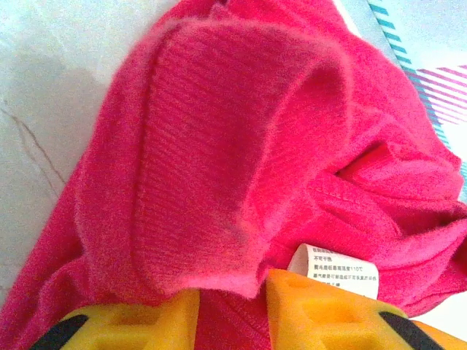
Q: In the left-right direction, how far is the white tag at pixel 336,266 from the fingers?
[A] right by 38 mm
[B] left by 38 mm
A: [A]
